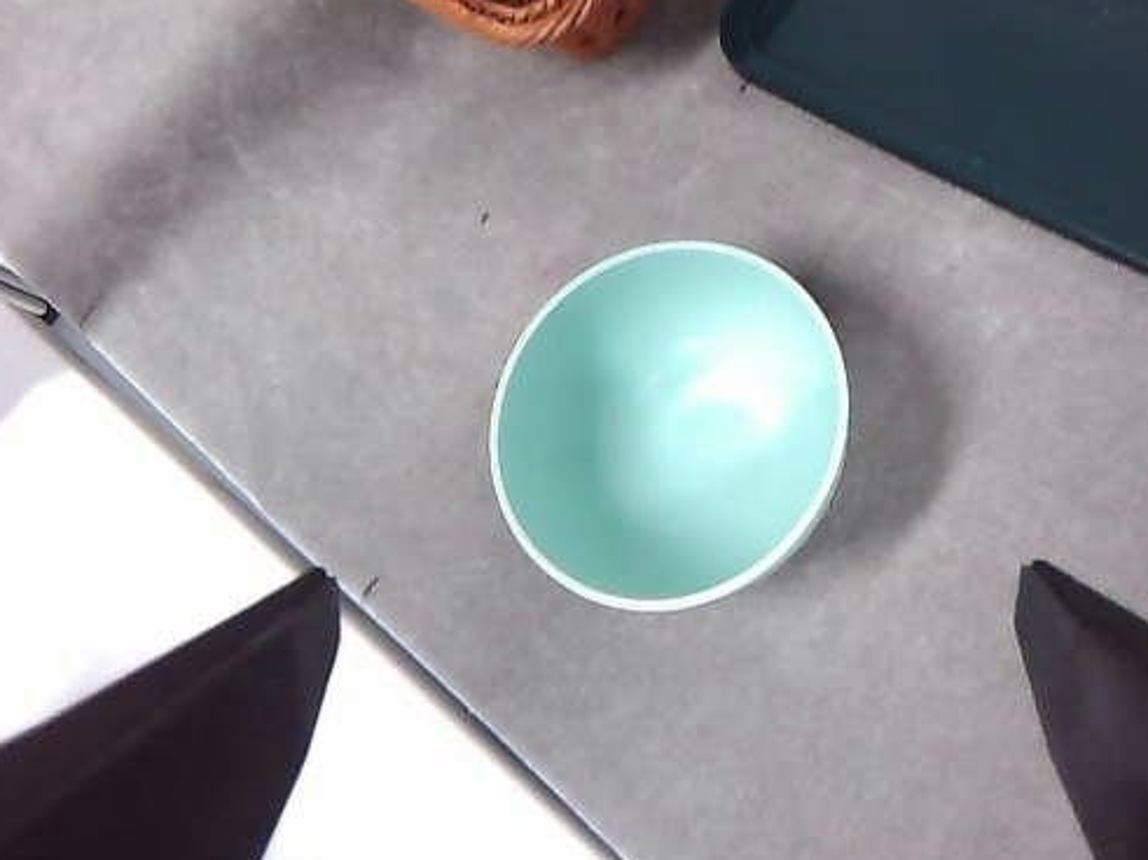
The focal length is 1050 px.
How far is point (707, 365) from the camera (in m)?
0.384
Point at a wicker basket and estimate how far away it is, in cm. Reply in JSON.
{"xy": [578, 1], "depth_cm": 39.2}
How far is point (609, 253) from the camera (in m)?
0.424
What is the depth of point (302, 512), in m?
0.430
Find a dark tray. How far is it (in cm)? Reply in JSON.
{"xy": [1123, 17], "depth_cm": 37.7}
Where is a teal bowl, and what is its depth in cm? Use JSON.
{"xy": [667, 442], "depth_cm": 38.4}
